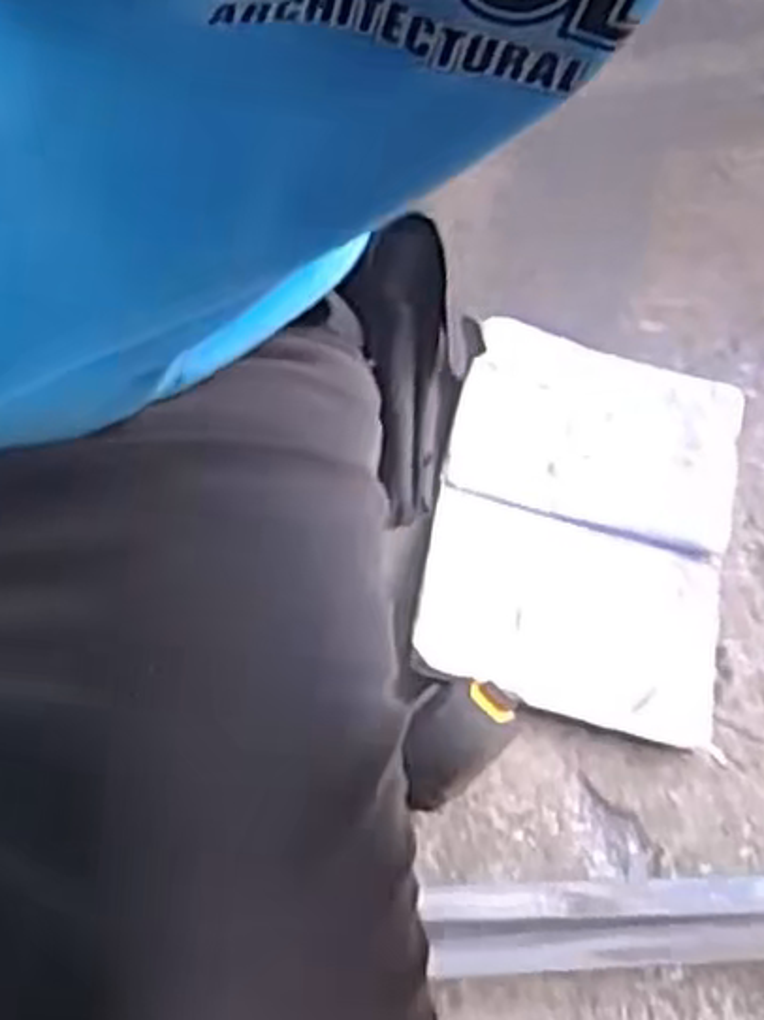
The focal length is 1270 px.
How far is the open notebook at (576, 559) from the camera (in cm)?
88.9
